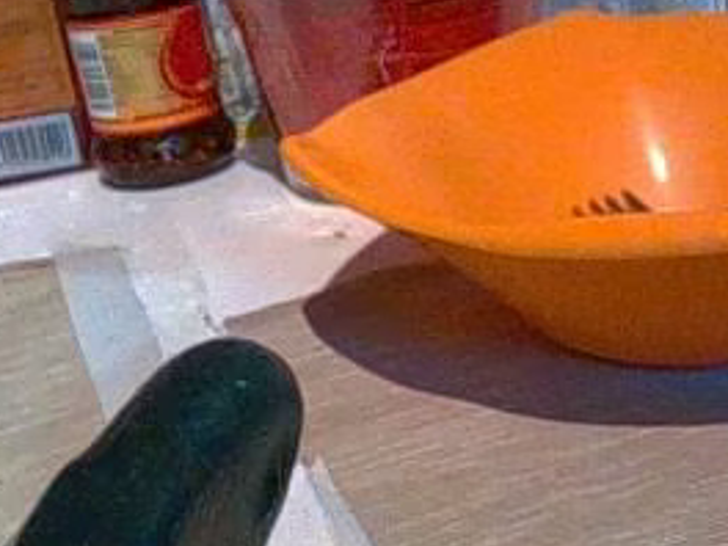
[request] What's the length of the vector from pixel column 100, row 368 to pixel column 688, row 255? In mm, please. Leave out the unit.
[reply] 183
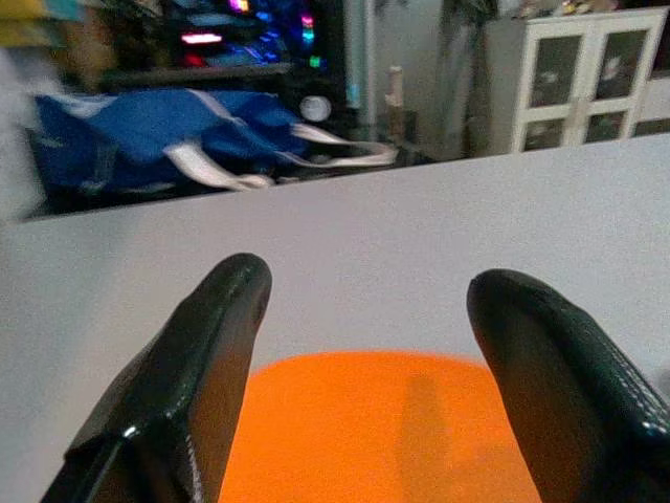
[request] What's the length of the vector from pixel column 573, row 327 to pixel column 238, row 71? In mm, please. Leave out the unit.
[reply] 882
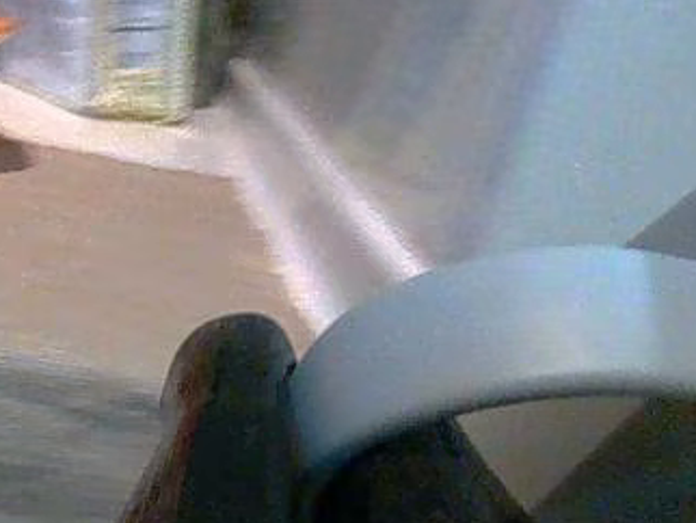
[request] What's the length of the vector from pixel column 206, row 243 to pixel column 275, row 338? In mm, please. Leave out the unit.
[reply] 246
